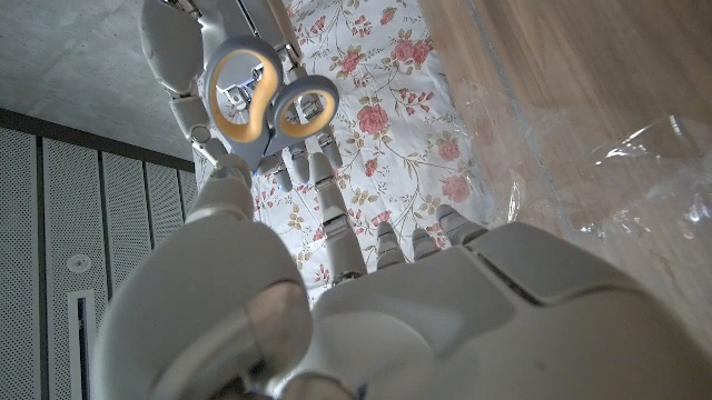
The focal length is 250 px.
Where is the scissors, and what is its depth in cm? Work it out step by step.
Position in the image: (315, 83)
Endpoints: (239, 141), (282, 70)
Size in pixels = sqrt((282 - 239)^2 + (141 - 70)^2) = 83 px
Physical size: about 6.0 cm
Distance from the camera = focal length * physical size / size in pixels = 250 * 6.0 / 83 = 18.1 cm
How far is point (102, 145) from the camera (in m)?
1.29
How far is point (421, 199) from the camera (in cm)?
61.1
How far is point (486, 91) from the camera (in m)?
0.37
